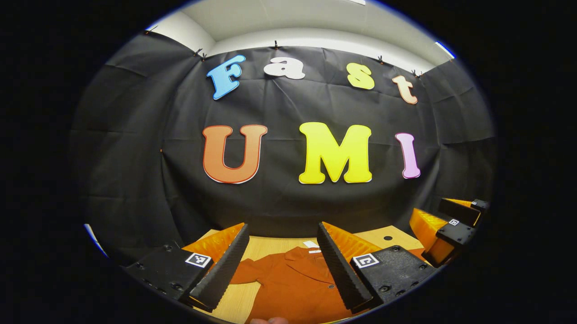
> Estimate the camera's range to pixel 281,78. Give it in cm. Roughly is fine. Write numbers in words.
Sixty-five centimetres
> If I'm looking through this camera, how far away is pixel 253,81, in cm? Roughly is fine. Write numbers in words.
Sixty-five centimetres
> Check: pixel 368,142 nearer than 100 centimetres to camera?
Yes
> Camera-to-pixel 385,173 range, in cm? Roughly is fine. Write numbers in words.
Sixty-two centimetres
